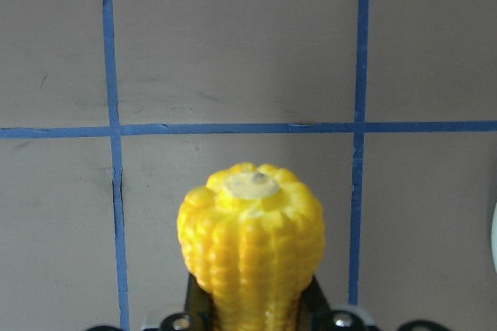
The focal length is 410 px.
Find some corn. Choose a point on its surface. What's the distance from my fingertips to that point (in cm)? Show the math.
Where the fingertips would meet: pixel (248, 287), depth ≈ 16.0 cm
Corn: pixel (251, 228), depth ≈ 12.1 cm
Forward = object depth - fingertip depth = 12.1 - 16.0 = -3.9 cm
Right of the fingertips ≈ -0.2 cm
Down from the fingertips ≈ -3.2 cm
Total distance = √(forward² + right² + down²) = √((-3.9)² + (-0.2)² + (-3.2)²) = 5.0 cm
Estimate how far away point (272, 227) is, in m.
0.12
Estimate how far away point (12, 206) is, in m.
0.42
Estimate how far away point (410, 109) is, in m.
0.39
